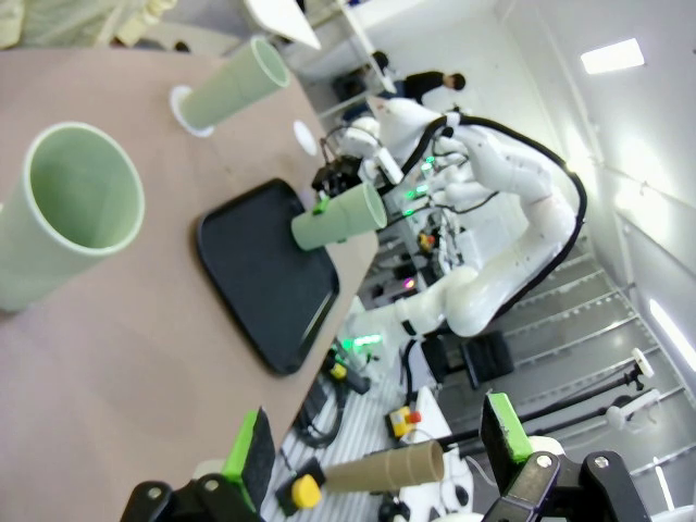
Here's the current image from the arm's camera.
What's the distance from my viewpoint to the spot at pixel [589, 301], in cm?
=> Approx. 386.6 cm
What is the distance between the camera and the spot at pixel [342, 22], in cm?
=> Approx. 350.9 cm
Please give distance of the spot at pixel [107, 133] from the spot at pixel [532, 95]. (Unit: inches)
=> Approx. 192.2 in
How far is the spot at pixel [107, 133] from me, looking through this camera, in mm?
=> Approx. 400 mm
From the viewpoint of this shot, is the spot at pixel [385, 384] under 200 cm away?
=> Yes
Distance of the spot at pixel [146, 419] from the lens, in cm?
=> Approx. 33.5 cm
